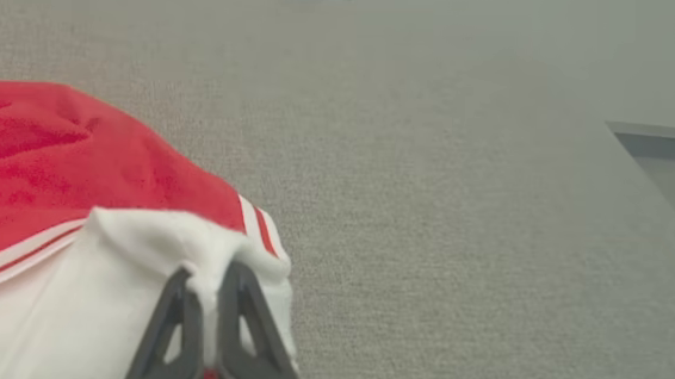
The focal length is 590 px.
Distance between the spot at (417, 278) and the spot at (322, 377) please
Measure in inches. Format: JSON
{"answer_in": 2.6}
Camera distance of the spot at (322, 377) in inches? Format: JSON
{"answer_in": 8.2}
Quick one: depth of the spot at (327, 318) in inches? Format: JSON
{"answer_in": 8.9}
Need the camera-distance difference: the spot at (629, 200) minus the spot at (267, 191). Measure in inches. Format: JSON
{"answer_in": 3.2}
From where the camera stands, is the spot at (332, 345) or the spot at (417, 278) closer? Format: JSON
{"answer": "spot at (332, 345)"}
Find the depth of the spot at (415, 373). Measure in inches. Format: JSON
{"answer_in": 8.8}
